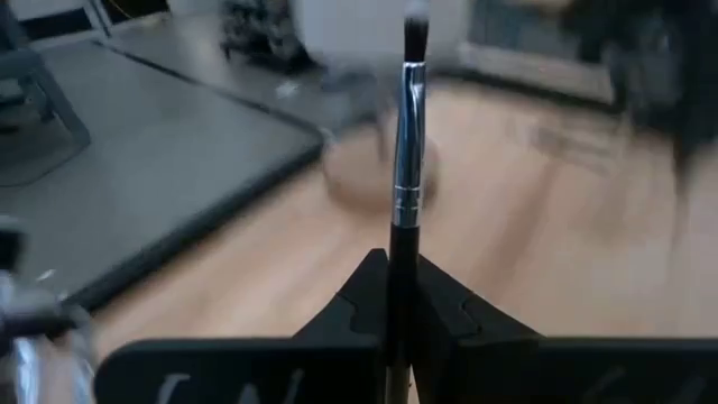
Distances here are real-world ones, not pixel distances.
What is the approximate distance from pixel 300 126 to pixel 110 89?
167.5 cm

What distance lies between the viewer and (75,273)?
141.7 cm

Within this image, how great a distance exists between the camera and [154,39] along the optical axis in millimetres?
3687

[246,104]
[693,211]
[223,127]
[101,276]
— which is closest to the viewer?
[101,276]

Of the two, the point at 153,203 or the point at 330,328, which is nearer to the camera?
the point at 330,328

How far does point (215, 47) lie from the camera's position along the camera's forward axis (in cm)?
344.3

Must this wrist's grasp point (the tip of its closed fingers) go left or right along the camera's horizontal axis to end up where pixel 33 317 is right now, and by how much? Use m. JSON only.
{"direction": "left", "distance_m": 0.202}

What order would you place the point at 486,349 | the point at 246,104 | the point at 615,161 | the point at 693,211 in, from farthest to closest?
the point at 246,104, the point at 615,161, the point at 693,211, the point at 486,349

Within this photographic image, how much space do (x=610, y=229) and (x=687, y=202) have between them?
0.352ft

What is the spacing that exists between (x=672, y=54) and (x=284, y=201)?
1.196 feet

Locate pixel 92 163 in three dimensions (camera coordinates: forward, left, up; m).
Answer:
(1.999, 1.499, 0.233)

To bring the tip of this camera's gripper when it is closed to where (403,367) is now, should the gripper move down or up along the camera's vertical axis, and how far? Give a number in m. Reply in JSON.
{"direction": "down", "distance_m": 0.020}

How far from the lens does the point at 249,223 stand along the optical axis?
15.72 inches

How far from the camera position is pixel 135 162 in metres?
1.999

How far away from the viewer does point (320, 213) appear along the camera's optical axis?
0.407 meters

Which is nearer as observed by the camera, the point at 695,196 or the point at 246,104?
the point at 695,196

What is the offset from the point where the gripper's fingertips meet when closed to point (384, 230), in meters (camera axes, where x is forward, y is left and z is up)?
(0.273, -0.013, -0.008)

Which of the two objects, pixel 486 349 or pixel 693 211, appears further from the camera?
pixel 693 211

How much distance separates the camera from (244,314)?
31.3cm

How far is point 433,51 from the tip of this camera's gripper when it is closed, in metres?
0.245

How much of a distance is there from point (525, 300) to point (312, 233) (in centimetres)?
21.2

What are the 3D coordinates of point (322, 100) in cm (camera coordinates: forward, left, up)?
(252.6, 27.5, 72.8)

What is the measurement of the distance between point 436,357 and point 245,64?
3435mm

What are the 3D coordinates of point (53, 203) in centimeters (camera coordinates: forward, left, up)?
(174.4, 149.9, 0.7)

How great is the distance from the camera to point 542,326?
29.3cm

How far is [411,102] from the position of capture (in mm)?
79

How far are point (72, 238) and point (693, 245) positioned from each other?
1995mm
